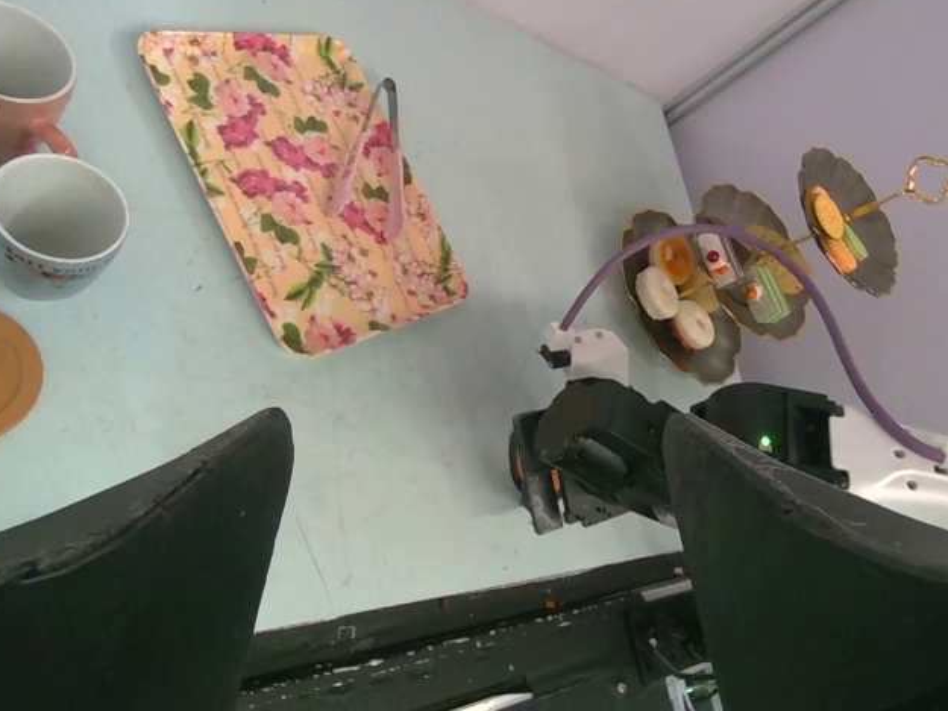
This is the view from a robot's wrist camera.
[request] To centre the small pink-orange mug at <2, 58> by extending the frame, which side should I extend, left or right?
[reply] left
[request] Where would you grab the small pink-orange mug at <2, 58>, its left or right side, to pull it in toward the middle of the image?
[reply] right
